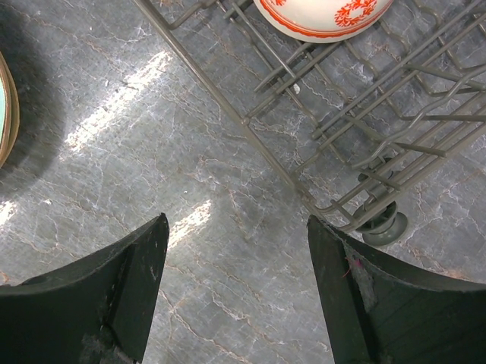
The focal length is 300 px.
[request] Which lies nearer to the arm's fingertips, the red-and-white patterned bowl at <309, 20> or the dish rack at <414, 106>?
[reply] The red-and-white patterned bowl
